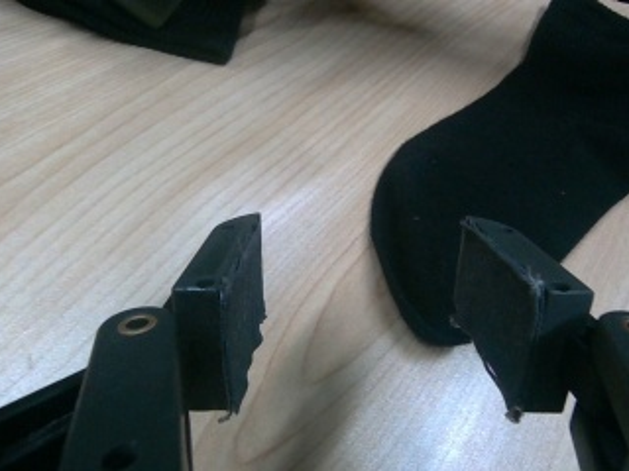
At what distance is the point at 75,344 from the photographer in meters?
0.12

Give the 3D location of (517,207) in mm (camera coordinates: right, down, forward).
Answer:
(86, -12, 177)

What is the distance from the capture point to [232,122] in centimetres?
17.7

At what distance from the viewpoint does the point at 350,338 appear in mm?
136

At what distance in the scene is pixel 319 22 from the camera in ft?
0.74

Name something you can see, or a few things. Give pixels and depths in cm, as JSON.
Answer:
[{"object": "flat black knit sock", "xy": [535, 167], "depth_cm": 19.1}]

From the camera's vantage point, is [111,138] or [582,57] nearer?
[111,138]

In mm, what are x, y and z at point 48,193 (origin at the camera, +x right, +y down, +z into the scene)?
(-91, -14, 147)

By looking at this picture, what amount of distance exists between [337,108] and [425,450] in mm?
140

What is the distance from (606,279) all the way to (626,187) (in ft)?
0.19

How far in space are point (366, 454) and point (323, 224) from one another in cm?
7.7

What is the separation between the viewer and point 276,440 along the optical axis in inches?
4.61

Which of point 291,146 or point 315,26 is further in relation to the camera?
point 315,26

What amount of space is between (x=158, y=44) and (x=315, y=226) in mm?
114

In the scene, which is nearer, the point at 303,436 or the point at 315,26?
the point at 303,436

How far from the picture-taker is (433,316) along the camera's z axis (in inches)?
5.58

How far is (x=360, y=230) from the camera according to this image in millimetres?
159

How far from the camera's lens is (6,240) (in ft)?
0.44
